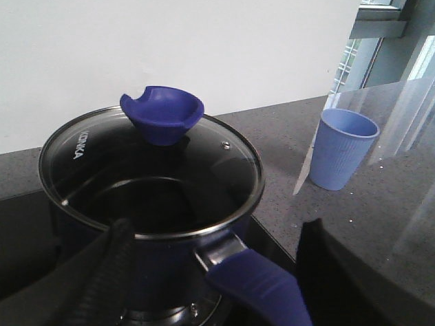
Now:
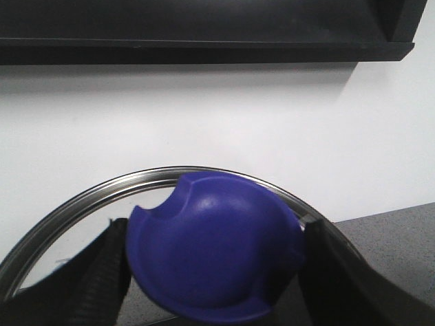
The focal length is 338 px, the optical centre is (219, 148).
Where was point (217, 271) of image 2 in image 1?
moved
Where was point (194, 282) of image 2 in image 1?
moved
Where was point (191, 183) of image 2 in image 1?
moved
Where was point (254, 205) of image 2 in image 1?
moved
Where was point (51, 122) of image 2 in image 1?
out of view
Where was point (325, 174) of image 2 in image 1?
[197, 63]
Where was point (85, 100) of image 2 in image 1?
out of view
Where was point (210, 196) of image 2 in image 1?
moved
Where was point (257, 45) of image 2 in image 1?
out of view
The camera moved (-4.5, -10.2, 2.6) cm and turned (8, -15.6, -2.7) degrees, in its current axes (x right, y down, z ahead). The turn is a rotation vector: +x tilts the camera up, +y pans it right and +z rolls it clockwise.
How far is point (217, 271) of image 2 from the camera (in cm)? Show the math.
Same point in image 1: it moved, so can't triangulate
Depth ≈ 10.8 cm
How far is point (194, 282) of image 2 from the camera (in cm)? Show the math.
Same point in image 1: it moved, so can't triangulate
Depth ≈ 10.5 cm
